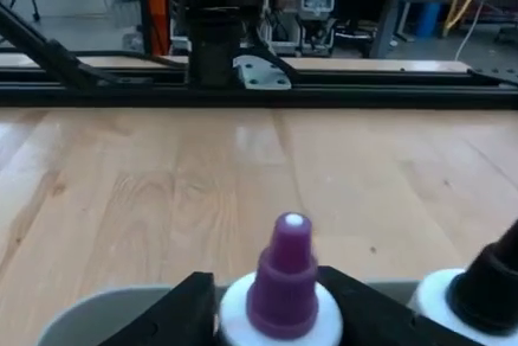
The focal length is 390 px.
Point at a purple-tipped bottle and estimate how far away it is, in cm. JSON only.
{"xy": [280, 311], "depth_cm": 7.8}
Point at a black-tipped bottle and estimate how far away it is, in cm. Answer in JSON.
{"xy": [498, 295], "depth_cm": 7.4}
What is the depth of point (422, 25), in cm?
322.3
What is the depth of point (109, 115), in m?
0.392
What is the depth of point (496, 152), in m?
0.351
